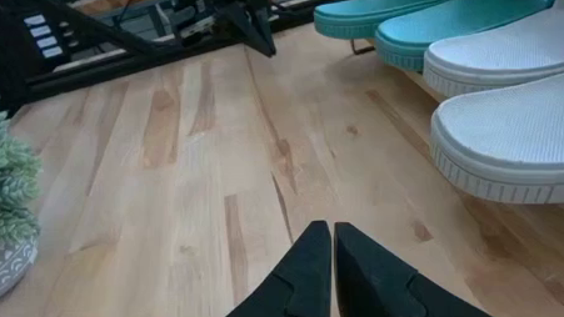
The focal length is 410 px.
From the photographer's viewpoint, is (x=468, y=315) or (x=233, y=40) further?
(x=233, y=40)

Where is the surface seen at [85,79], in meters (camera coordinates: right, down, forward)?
(-0.323, -0.130, 0.690)

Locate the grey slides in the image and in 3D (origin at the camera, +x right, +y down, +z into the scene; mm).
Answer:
(554, 110), at (147, -26, 212)

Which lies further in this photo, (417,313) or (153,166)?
(153,166)

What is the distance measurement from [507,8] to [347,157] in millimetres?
192

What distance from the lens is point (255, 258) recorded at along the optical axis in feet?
0.907

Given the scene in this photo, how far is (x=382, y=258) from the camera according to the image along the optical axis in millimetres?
80

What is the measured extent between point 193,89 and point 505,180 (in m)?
0.452

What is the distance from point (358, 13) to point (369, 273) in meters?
0.392

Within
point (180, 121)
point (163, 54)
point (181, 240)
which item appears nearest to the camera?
point (181, 240)

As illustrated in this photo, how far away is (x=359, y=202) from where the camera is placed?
29.8 centimetres

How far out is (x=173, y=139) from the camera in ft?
1.495

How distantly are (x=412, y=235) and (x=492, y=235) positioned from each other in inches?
1.90

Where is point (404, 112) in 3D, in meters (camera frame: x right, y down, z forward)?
(0.117, -0.044, 0.386)

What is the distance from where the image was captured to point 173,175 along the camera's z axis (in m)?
0.392

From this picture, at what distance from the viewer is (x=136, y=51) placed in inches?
26.59

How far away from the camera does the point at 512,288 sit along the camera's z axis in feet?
0.695

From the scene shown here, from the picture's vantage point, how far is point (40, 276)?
315 mm
